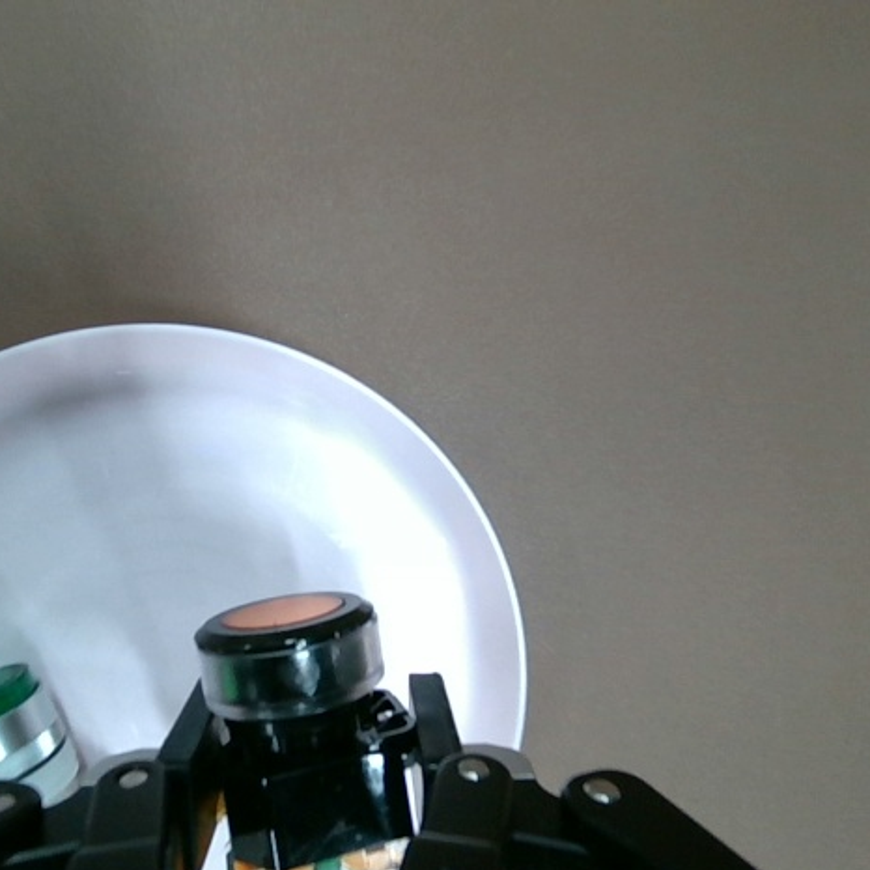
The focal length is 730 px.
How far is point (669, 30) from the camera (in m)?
0.205
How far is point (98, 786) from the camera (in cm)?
11.4
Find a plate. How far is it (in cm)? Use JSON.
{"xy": [193, 486], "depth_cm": 18.2}
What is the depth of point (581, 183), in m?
0.203
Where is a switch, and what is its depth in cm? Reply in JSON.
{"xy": [290, 654], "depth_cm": 12.4}
